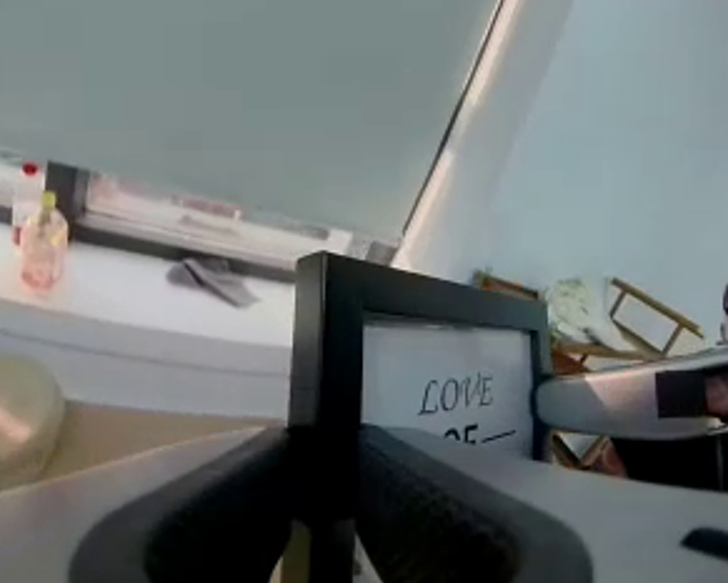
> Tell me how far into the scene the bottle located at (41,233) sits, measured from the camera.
Its depth is about 70.2 centimeters.
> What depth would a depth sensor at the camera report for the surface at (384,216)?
Approximately 118.0 centimeters.
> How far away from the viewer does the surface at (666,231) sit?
Depth: 148.2 centimeters.
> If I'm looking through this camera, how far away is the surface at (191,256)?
Estimated at 111.8 centimeters.
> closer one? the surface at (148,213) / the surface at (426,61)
I'd say the surface at (426,61).
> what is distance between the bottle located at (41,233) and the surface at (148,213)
About 44.7 centimeters.
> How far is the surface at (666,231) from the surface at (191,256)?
roughly 196.3 centimeters
